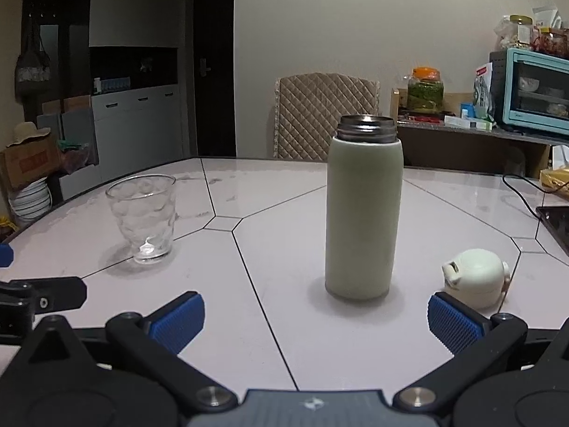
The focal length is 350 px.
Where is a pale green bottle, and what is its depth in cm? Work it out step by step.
Position in the image: (363, 211)
Endpoints: (326, 205), (399, 210)
Size in pixels = sqrt((399 - 326)^2 + (210 - 205)^2) = 73 px
Actual size: about 6.3 cm
Distance = focal length * actual size / size in pixels = 350 * 6.3 / 73 = 30.2 cm
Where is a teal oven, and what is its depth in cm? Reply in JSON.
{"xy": [550, 94], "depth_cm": 103.2}
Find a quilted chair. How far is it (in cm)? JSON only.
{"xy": [325, 117], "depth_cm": 135.5}
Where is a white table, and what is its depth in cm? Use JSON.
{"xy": [267, 342], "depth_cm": 26.7}
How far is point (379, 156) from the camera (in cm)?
26.7
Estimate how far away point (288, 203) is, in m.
0.546
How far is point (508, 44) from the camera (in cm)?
105.3
